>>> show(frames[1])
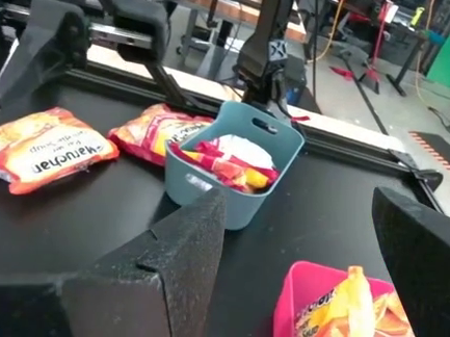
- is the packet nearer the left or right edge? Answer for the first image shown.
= left
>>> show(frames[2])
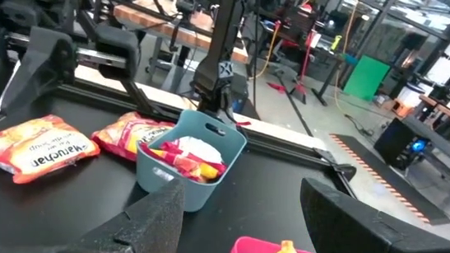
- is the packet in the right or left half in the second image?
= left
